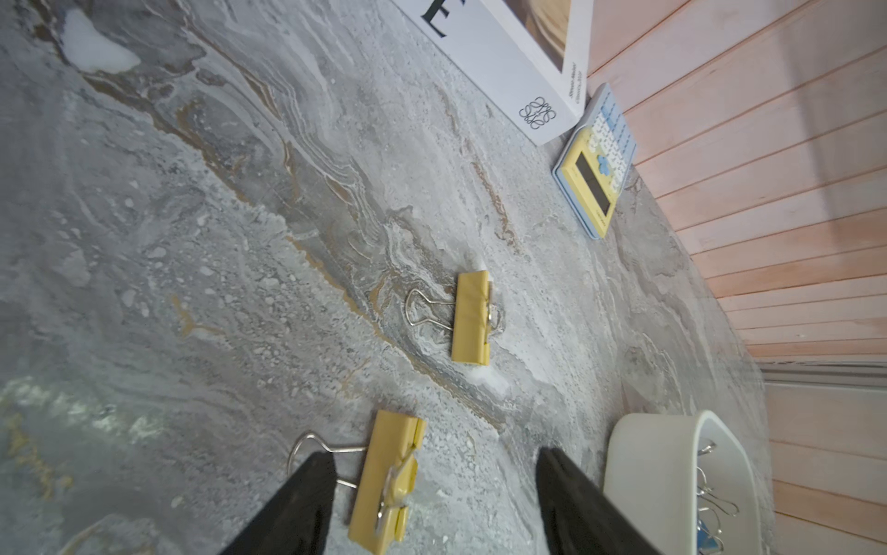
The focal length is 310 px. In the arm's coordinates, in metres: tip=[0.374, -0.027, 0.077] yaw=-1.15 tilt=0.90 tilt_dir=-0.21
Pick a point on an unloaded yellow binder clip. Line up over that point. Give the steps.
Unloaded yellow binder clip: pixel (388, 481)
Going straight down, the gripper lands at: (355, 425)
Error right in the image ~ 0.008 m
Error up in the image ~ -0.019 m
Image right, in the arm's axes = (cos(yaw), sin(yaw)) = (cos(-1.15), sin(-1.15)) = (0.408, -0.913)
Image up, in the arm's axes = (-sin(yaw), cos(yaw)) = (0.913, 0.408)
Move = error right * image right + error up * image up = 0.008 * (0.408, -0.913) + (-0.019) * (0.913, 0.408) = (-0.014, -0.015) m
New position = tip + move = (0.374, -0.027) + (-0.014, -0.015) = (0.360, -0.042) m
Length of the move = sqrt((-0.014)**2 + (-0.015)**2) = 0.021 m
Lined up before moving (within 0.02 m)? 0.021 >= 0.02, so no
